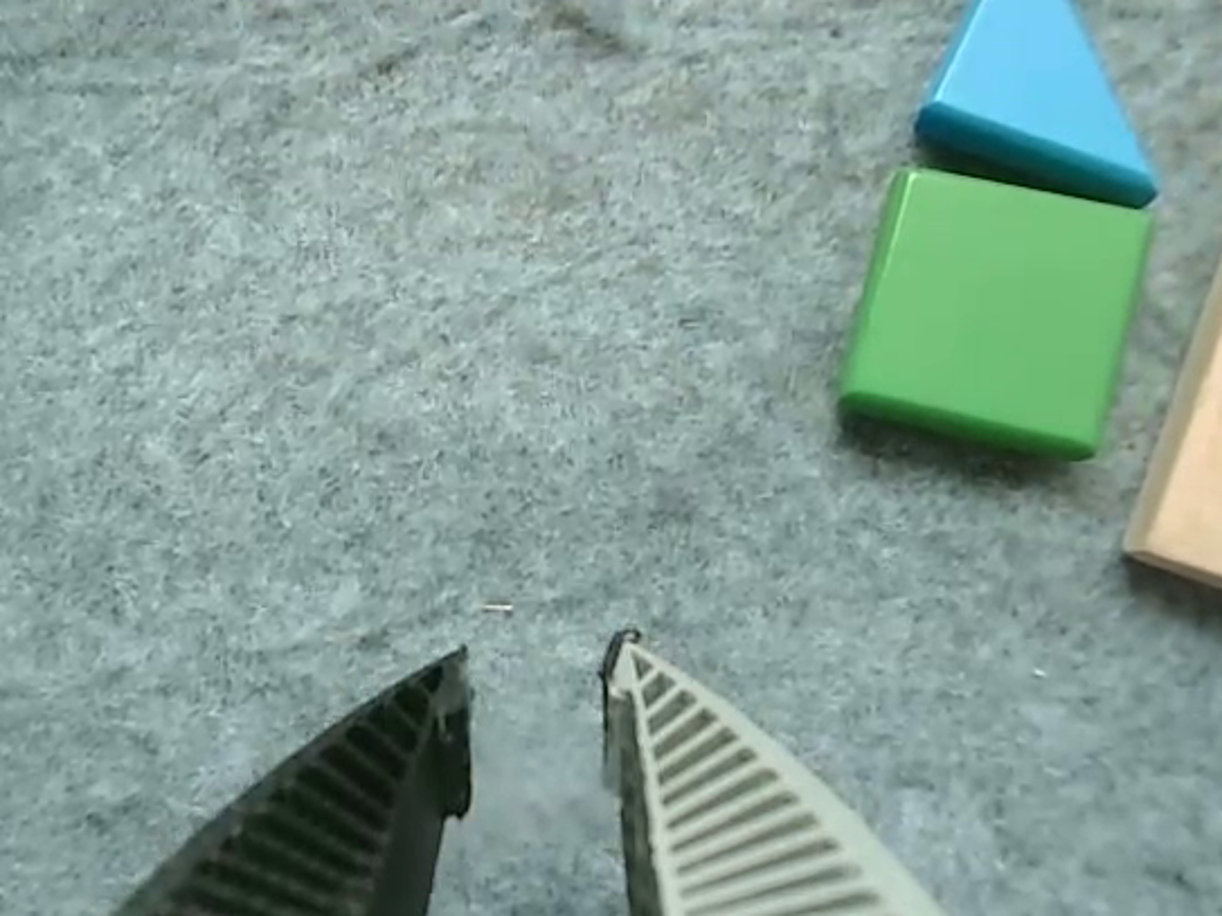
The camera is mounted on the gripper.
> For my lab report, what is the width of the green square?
3.5cm
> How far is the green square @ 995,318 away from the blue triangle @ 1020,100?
3.2cm
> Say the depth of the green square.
14.1cm
